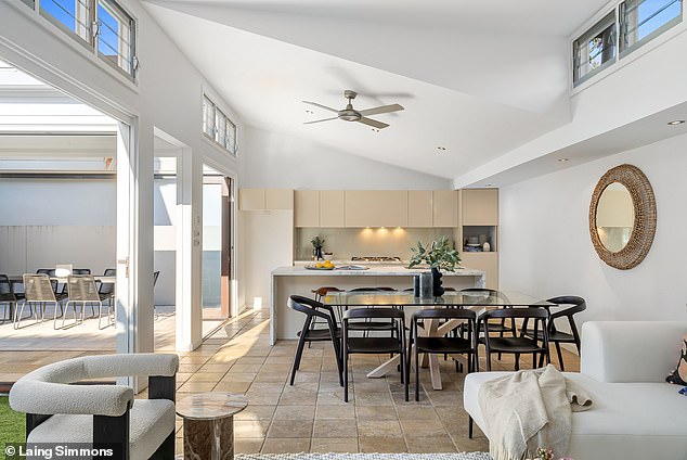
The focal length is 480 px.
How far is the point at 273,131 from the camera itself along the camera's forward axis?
882cm

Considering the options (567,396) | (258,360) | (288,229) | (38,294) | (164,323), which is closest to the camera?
(567,396)

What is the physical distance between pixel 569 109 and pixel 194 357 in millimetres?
4454

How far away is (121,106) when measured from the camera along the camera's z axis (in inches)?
144

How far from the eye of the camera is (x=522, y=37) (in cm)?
416

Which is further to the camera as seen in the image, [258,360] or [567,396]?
[258,360]

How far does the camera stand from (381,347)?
3893mm

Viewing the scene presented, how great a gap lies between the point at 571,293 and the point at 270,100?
14.7 feet

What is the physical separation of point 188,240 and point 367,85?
2617 mm

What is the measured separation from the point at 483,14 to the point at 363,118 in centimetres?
157

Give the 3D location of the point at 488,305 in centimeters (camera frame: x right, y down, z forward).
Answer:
(119, 62, 397)

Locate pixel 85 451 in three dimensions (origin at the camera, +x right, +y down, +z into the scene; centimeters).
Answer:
(-103, 89, 194)

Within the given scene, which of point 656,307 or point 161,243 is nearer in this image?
point 656,307

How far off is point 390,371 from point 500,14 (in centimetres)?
328

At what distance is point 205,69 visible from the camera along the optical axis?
5668 mm

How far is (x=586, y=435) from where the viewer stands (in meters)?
2.29

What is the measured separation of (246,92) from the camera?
253 inches

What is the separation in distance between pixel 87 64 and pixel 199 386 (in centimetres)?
270

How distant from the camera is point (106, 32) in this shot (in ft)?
11.6

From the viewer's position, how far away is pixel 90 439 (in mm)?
1967

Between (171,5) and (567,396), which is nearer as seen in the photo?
(567,396)

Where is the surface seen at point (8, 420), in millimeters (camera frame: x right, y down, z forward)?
(-2252, 1277, 3254)

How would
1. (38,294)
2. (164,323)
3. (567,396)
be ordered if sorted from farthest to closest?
(164,323) > (38,294) > (567,396)
